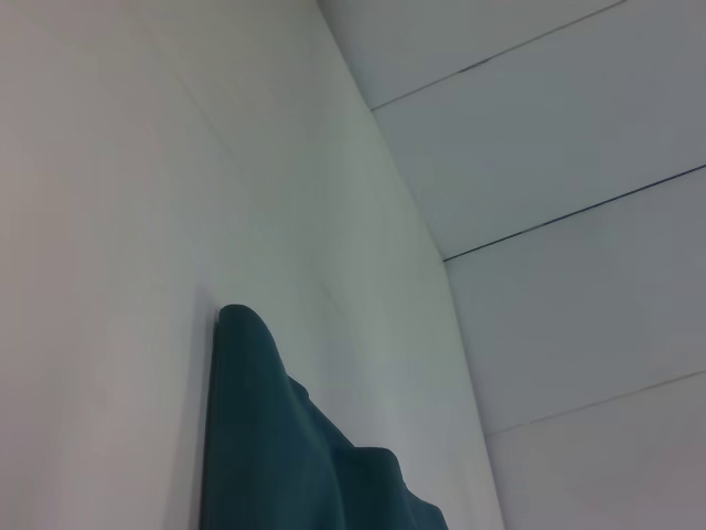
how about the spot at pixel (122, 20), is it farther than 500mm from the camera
No

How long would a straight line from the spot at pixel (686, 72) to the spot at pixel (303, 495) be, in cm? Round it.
About 105cm

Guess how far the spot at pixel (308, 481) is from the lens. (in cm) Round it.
About 31cm

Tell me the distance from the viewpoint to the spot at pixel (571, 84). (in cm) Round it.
About 108cm

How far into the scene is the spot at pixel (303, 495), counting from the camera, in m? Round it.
About 0.30m

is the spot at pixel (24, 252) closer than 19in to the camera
Yes

